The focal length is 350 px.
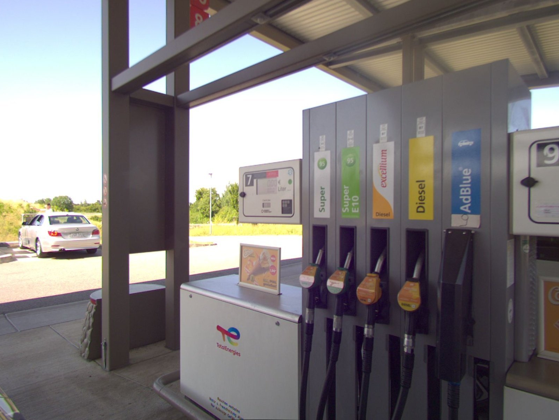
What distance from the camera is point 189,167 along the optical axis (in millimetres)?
3874

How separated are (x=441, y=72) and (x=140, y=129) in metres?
3.10

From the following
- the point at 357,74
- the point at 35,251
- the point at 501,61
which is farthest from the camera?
the point at 35,251

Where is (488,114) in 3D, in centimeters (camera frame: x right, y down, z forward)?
(70, -31, 121)

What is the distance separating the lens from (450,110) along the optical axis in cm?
127

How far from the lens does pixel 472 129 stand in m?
1.21

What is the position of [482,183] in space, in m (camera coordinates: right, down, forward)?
(0.67, -0.09, 1.20)

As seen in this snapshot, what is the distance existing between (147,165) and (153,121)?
465mm

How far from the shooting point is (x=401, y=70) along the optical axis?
5.01ft

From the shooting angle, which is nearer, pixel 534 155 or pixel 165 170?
pixel 534 155

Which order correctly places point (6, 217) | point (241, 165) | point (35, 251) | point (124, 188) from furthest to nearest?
point (6, 217)
point (35, 251)
point (124, 188)
point (241, 165)

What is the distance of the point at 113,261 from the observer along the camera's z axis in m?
10.8

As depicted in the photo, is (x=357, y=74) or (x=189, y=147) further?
(x=189, y=147)

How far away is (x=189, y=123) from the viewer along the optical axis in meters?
3.86

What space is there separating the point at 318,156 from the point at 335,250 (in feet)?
41.0

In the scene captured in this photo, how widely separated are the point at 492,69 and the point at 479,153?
1.01 feet

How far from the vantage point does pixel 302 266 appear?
384 inches

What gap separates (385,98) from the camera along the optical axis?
4.71ft

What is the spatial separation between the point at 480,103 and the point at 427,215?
41cm

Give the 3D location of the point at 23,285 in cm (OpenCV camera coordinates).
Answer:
(-538, 153, 705)

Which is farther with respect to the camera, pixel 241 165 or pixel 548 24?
pixel 241 165

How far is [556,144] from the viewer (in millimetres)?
1202

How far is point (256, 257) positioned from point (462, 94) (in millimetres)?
10471
